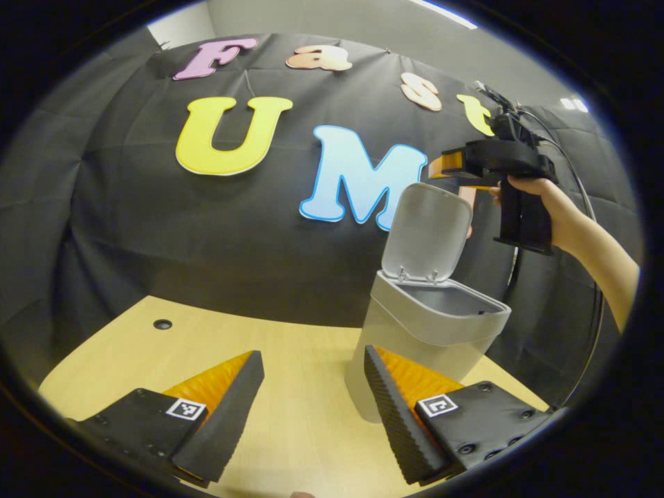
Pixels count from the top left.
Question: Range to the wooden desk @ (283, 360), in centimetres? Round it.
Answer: 49 centimetres

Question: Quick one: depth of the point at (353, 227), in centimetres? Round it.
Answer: 68 centimetres

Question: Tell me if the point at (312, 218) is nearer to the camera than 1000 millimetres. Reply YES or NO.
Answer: YES

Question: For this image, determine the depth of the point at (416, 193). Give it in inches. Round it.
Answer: 16 inches

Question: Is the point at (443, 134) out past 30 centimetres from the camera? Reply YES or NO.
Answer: YES

